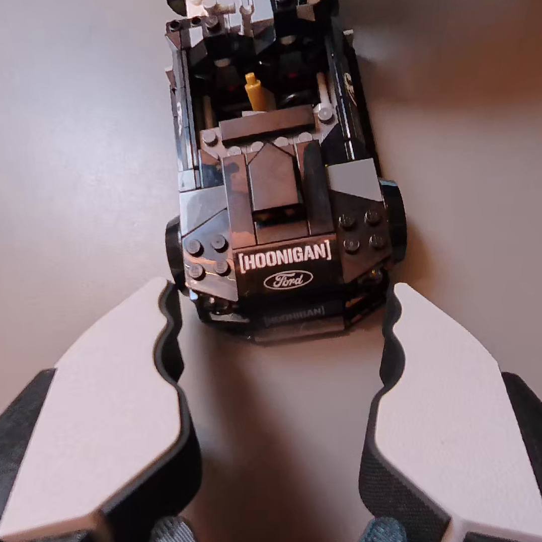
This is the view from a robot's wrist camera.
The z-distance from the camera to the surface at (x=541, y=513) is 0.06 m.
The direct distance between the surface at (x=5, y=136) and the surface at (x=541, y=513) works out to 0.23 m.
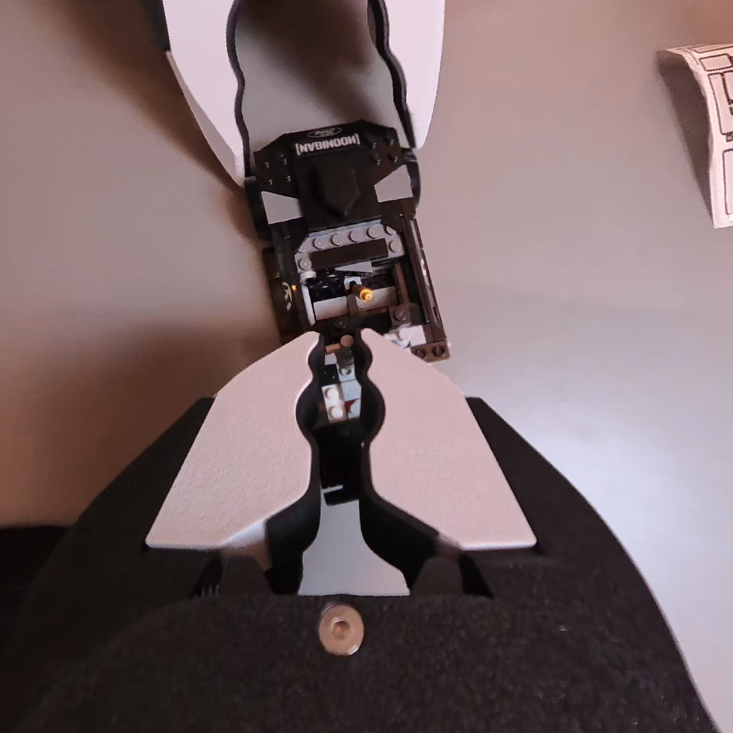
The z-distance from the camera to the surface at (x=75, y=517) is 0.17 m.
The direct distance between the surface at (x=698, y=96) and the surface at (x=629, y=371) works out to 0.16 m.
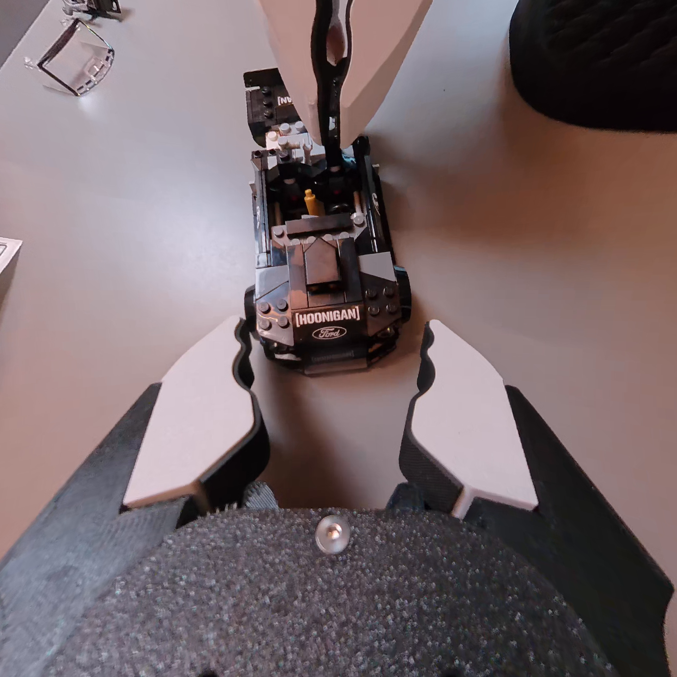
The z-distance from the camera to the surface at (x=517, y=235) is 0.16 m.
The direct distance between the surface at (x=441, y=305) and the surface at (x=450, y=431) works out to 0.10 m.
